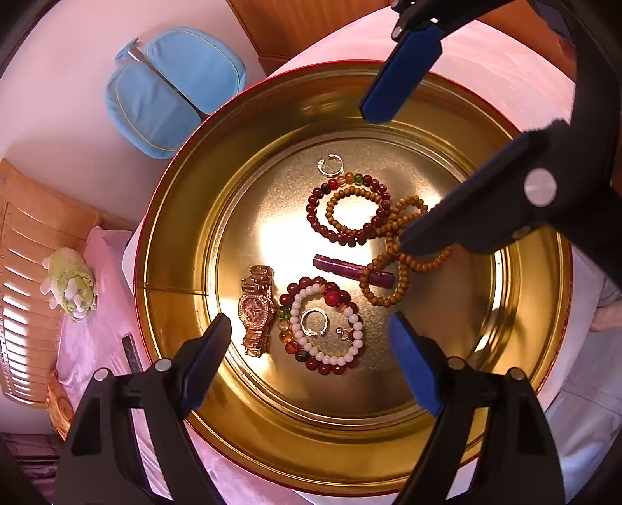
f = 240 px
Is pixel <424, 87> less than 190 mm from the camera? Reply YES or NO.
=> YES
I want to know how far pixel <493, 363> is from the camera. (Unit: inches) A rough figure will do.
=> about 5 in
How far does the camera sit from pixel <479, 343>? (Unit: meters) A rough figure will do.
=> about 0.13 m
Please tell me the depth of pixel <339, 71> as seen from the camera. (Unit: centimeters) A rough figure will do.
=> about 13 cm
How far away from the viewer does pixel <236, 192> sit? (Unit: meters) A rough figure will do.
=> about 0.21 m
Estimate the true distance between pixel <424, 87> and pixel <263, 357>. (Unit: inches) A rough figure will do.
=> about 9 in
